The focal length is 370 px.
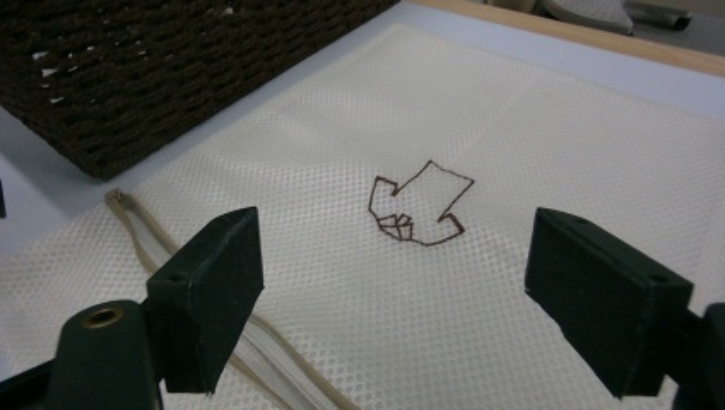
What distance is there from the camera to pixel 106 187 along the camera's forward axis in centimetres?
24.3

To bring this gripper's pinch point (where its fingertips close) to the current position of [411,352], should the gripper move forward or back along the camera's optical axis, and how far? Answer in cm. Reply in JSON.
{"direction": "forward", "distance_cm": 4.9}

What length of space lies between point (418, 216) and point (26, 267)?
216 millimetres

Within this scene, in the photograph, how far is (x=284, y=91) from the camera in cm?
30.7

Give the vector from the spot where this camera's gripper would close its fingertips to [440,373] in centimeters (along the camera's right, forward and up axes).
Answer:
(2.4, 4.3, -6.4)

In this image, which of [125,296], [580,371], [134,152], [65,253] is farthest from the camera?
[134,152]

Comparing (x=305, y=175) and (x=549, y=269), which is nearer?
(x=549, y=269)

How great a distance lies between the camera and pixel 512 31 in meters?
0.363

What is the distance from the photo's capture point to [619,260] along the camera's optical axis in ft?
0.232

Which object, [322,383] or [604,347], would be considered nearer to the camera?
[604,347]

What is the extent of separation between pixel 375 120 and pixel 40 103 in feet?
0.658

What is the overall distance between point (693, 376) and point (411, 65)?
0.994 ft

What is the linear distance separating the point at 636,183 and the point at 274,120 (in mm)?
244

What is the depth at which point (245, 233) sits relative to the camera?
0.287 ft

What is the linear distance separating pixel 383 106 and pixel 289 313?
0.175 metres

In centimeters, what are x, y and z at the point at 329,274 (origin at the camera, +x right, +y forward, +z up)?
(-1.7, 19.0, -3.6)

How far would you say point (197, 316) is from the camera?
0.065 meters

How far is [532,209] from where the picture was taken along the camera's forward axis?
0.698 ft

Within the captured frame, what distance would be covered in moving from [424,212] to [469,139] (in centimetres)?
7.6

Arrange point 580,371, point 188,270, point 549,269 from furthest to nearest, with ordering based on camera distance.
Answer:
point 580,371 > point 549,269 > point 188,270

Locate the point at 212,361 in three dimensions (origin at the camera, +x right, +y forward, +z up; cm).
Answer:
(-2.8, 7.0, -3.0)

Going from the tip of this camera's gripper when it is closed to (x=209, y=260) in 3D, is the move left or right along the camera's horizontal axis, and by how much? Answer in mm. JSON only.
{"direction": "left", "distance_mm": 38}

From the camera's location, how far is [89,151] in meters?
0.233

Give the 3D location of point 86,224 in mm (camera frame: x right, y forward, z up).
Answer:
(-163, 219, -12)

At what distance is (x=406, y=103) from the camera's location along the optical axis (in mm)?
287

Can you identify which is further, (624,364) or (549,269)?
(549,269)

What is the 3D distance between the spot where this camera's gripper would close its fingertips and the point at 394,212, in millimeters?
103
